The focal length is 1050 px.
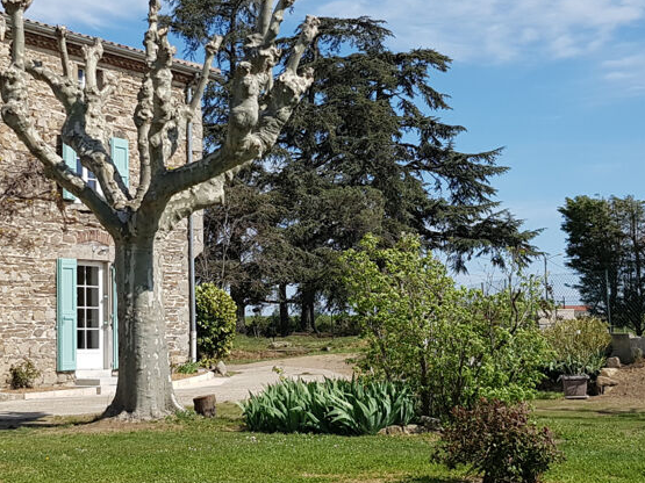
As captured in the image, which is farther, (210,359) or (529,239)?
(529,239)

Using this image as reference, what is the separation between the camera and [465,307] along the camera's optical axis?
11.8 meters

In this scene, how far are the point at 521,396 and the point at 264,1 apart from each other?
543 cm

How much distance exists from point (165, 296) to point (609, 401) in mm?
8818

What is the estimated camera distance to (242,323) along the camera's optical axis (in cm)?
3271

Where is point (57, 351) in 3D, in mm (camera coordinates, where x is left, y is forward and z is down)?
(4579, 17978, 1897)

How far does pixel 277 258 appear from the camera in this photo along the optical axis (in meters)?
29.9

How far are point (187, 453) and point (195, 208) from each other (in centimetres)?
430

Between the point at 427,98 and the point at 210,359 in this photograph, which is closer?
the point at 210,359

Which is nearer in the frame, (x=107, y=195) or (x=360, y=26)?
(x=107, y=195)

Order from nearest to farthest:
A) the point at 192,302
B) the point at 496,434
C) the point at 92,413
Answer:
the point at 496,434, the point at 92,413, the point at 192,302

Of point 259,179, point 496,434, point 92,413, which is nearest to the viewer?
point 496,434

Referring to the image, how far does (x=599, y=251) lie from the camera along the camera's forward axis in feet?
72.1

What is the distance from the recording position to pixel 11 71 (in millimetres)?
12029

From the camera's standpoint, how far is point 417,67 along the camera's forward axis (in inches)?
1343

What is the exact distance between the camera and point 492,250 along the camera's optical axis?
3407 cm

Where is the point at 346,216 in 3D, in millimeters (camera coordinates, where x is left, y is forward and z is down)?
(-706, 30498, -726)

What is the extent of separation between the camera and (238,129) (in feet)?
36.8

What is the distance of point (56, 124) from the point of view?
18248 mm

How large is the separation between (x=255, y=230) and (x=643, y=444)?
67.1 feet

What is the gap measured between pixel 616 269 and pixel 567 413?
761 centimetres

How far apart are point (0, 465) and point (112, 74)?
11.3m

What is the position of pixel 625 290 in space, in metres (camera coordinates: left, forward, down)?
(-5.96, 20.69, 0.97)
